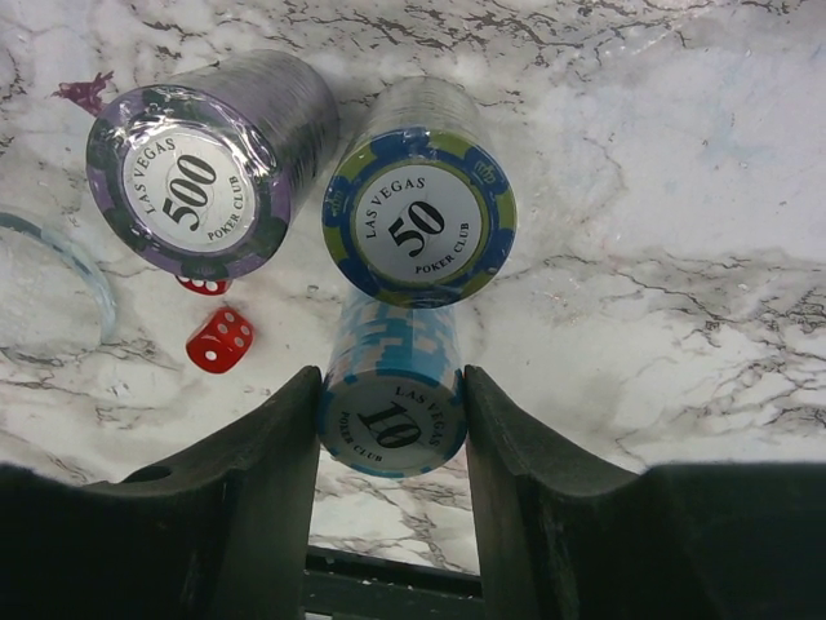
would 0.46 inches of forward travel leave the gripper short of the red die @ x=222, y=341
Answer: Yes.
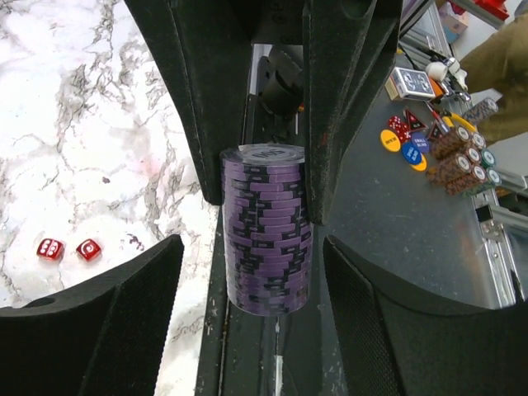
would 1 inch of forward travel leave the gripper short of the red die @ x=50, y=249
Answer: Yes.
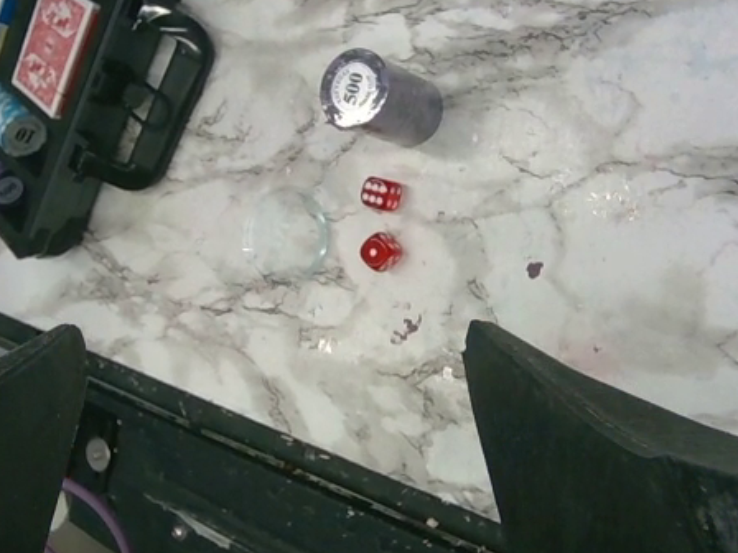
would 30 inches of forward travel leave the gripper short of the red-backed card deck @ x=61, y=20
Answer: No.
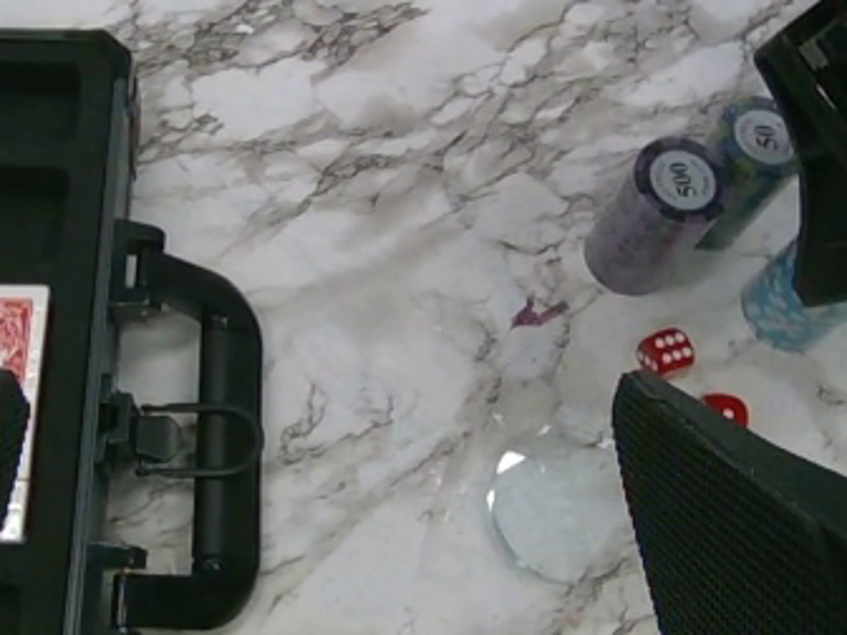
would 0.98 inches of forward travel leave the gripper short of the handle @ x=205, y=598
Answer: Yes.
